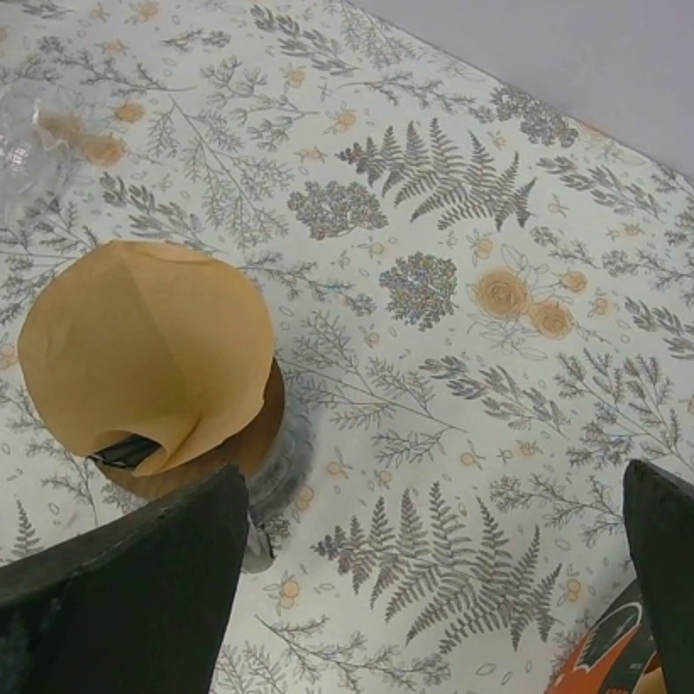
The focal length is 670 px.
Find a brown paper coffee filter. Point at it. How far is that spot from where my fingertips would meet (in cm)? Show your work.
Where the fingertips would meet: at (432, 483), depth ≈ 14.9 cm
Brown paper coffee filter: at (149, 342), depth ≈ 30.1 cm
Forward = object depth − fingertip depth = 30.1 − 14.9 = 15.2 cm
Right of the fingertips ≈ -13.1 cm
Down from the fingertips ≈ -4.4 cm
Straight-line distance = √(forward² + right² + down²) = √(15.2² + (-13.1)² + (-4.4)²) = 20.5 cm
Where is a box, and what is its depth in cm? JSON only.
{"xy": [608, 693], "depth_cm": 31.4}
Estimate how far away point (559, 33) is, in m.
0.50
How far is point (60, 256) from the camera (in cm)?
46.4
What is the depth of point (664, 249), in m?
0.52
